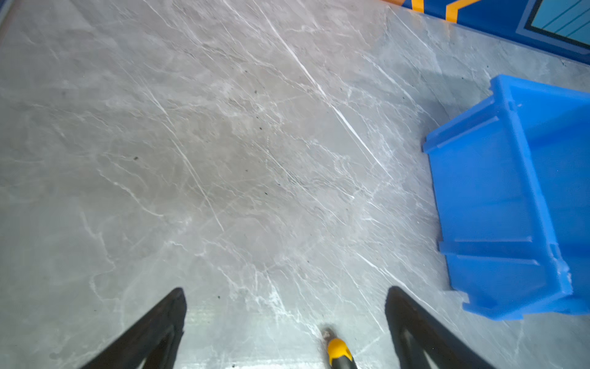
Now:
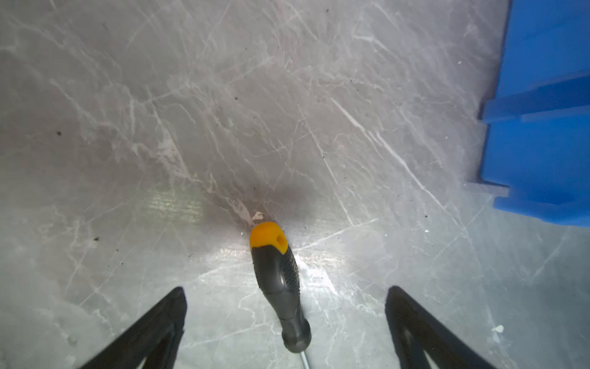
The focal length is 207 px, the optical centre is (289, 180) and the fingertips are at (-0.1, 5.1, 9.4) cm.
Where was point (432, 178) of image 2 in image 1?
[423, 292]
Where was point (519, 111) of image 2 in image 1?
[457, 252]
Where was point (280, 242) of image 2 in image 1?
[348, 352]
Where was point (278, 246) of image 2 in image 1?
[348, 355]
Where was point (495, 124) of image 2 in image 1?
[449, 256]
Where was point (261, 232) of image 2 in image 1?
[336, 347]
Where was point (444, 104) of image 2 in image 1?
[416, 246]
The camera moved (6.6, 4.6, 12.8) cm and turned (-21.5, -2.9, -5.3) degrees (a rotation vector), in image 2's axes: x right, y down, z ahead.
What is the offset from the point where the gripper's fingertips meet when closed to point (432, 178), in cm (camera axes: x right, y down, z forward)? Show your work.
Same point in image 1: (423, 292)
Lens distortion: small, but non-square pixels can throw off triangulation
Depth by eye: about 16.2 cm
Right of the camera = (x - centre x) * depth / focal length = (432 - 289) * 16.2 / 207 = 11.2 cm
Down from the camera = (y - centre y) * depth / focal length = (178 - 180) * 16.2 / 207 = -0.2 cm
Offset = (right, down, depth) - fingertips = (11.2, -0.2, 16.2) - (-0.1, 5.1, 9.4) = (11.3, -5.3, 6.8) cm
Between the fingers? no
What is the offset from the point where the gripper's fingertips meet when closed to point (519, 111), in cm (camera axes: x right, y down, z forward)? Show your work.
Same point in image 1: (457, 252)
Lens distortion: small, but non-square pixels can throw off triangulation
Depth by eye: about 13.3 cm
Right of the camera: about 14.9 cm
Down from the camera: about -4.2 cm
Offset = (right, down, depth) - fingertips = (14.9, -4.2, 13.3) - (-0.1, 5.1, 9.4) = (15.0, -9.3, 3.9) cm
Between the fingers? no
